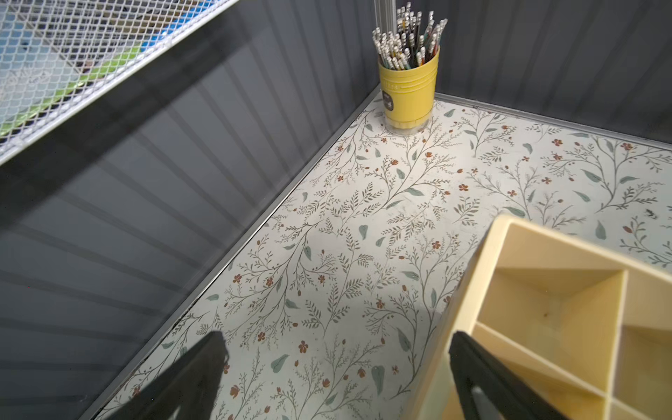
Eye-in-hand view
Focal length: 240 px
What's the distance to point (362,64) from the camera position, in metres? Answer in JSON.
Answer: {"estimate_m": 0.638}
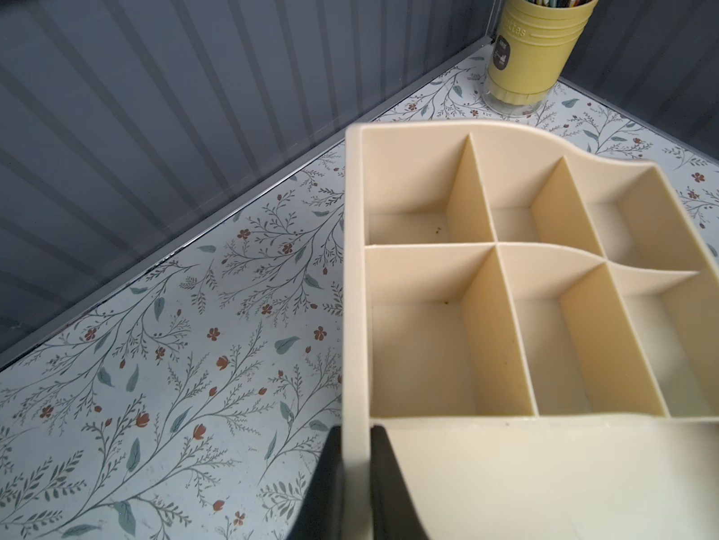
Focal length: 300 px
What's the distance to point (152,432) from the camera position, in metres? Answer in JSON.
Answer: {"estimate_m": 0.349}
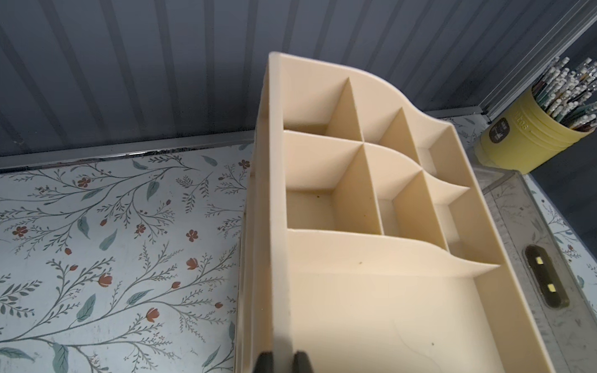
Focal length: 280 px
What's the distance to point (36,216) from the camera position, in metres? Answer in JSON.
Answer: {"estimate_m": 0.349}
